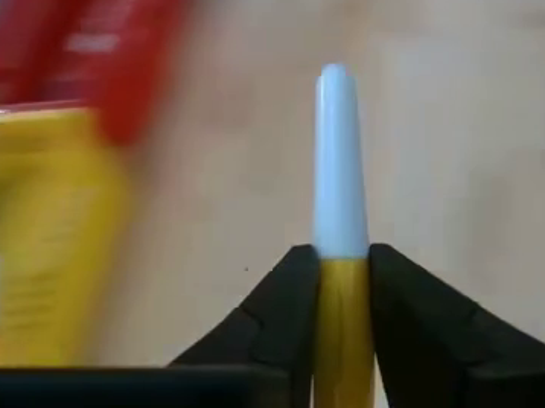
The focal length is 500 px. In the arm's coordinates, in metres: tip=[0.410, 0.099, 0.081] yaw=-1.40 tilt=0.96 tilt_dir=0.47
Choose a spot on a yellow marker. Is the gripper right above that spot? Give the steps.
Yellow marker: at (340, 210)
Going straight down, the gripper lands at: (345, 270)
Gap right in the picture ≈ 0.004 m
Gap up in the picture ≈ 0.009 m
Picture right, in the arm's axes = (cos(yaw), sin(yaw)) = (cos(-1.40), sin(-1.40)) = (0.170, -0.985)
Picture up, in the arm's axes = (-sin(yaw), cos(yaw)) = (0.985, 0.170)
Move = gap right * picture right + gap up * picture up = 0.004 * (0.170, -0.985) + 0.009 * (0.985, 0.170) = (0.010, -0.002) m
Target = tip + move = (0.410, 0.099) + (0.010, -0.002) = (0.420, 0.097) m
Distance to move = sqrt(0.010^2 + (-0.002)^2) = 0.010 m
Lined up (within 0.02 m)? 0.010 < 0.02, so yes
